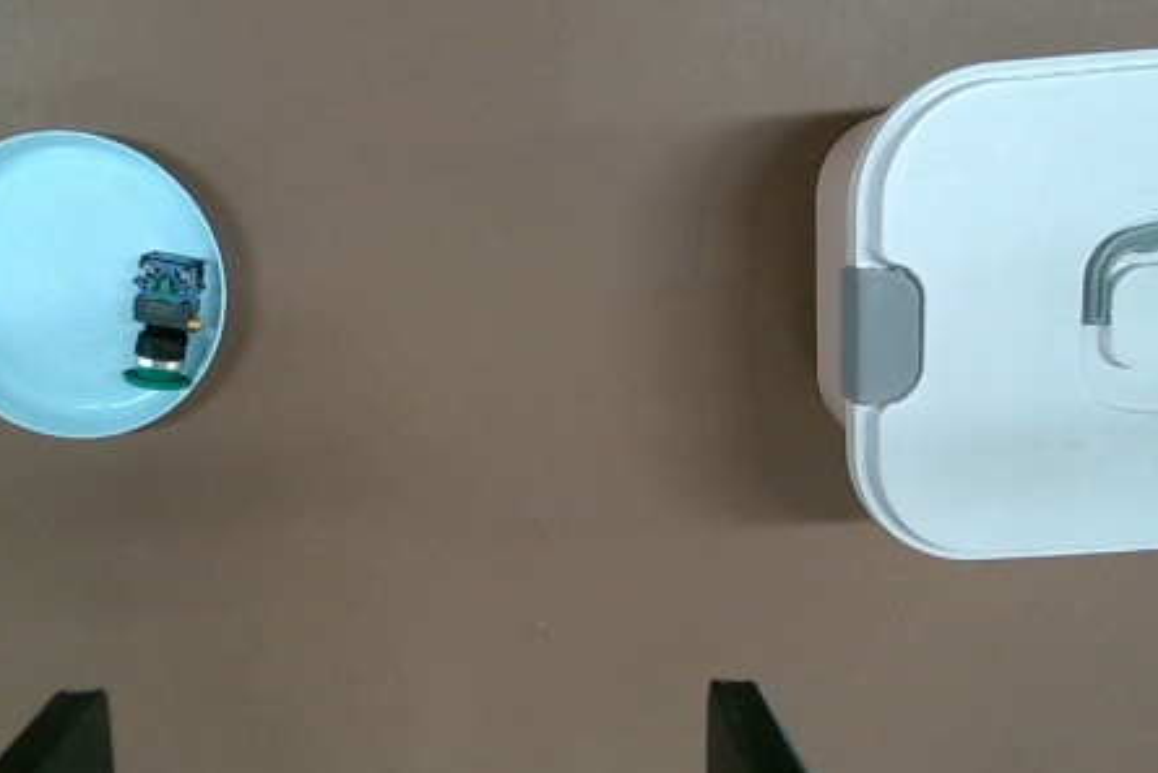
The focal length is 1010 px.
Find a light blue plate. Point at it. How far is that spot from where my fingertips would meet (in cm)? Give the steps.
Where the fingertips would meet: at (415, 702), depth ≈ 16.4 cm
Light blue plate: at (35, 238), depth ≈ 60.8 cm
Ahead = object depth - fingertip depth = 60.8 - 16.4 = 44.4 cm
Right of the fingertips ≈ -25.8 cm
Down from the fingertips ≈ -11.2 cm
Distance = √(ahead² + right² + down²) = √(44.4² + (-25.8)² + (-11.2)²) = 52.6 cm
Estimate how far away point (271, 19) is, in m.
0.58
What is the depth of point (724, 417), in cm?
63.5
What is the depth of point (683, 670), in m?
0.67
